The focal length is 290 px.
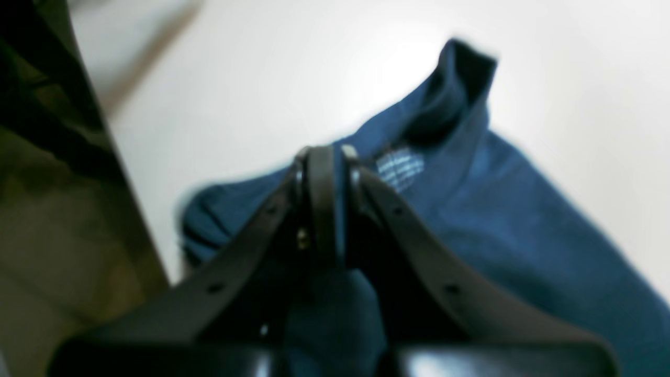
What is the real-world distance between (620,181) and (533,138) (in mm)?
55

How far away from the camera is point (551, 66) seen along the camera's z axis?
0.199 metres

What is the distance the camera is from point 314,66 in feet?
0.686

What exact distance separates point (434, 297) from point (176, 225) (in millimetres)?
174

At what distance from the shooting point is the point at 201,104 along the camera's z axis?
0.673 ft

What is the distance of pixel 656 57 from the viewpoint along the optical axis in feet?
0.647

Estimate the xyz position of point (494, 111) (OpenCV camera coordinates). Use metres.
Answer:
(0.106, -0.052, 0.191)

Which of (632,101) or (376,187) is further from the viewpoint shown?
(632,101)

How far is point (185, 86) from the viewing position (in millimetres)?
210

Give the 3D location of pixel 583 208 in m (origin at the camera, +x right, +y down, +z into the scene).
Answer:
(0.148, 0.011, 0.169)

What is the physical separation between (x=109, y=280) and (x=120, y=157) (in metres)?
0.966

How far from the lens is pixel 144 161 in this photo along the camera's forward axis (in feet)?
0.638

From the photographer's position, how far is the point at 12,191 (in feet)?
3.298

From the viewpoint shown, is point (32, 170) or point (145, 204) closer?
point (145, 204)

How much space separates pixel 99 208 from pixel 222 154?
1064 mm

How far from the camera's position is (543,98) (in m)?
0.192

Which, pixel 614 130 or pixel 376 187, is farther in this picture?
pixel 614 130
